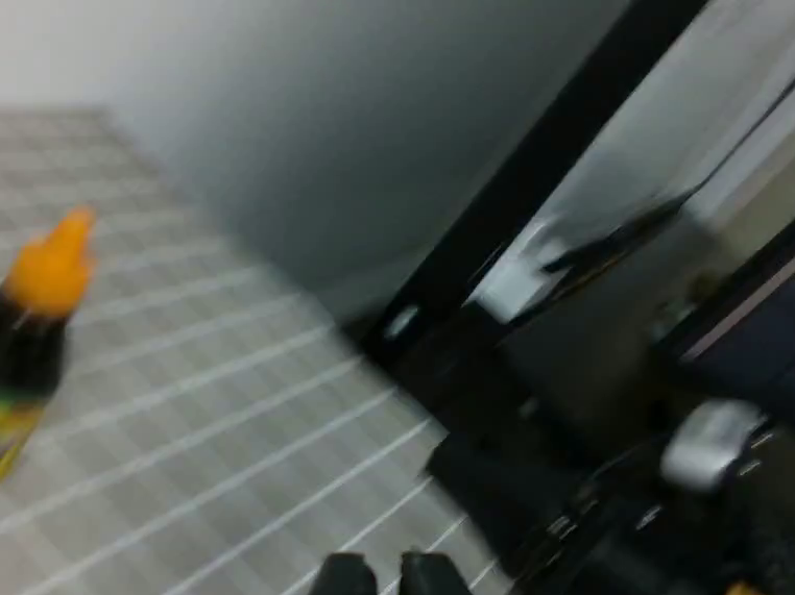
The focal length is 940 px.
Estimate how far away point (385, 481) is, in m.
0.707
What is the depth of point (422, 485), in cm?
73.5
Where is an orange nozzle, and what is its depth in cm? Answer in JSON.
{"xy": [50, 275], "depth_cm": 42.8}
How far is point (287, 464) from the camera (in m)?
0.651
